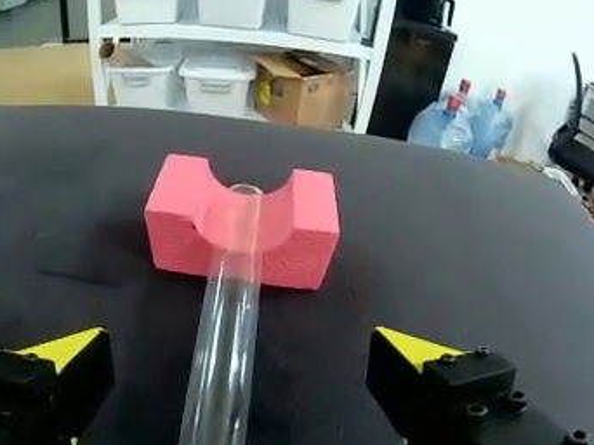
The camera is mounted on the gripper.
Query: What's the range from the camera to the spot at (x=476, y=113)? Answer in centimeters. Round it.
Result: 166
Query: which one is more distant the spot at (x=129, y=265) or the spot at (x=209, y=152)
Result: spot at (x=209, y=152)
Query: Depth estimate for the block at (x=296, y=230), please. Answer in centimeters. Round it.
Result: 15
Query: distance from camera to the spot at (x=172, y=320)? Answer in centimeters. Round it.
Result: 15
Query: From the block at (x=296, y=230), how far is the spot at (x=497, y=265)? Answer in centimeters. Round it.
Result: 15
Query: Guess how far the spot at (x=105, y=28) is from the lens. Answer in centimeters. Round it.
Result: 114
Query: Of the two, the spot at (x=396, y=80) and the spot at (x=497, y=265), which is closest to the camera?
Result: spot at (x=497, y=265)
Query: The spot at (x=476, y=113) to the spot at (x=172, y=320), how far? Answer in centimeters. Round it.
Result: 190
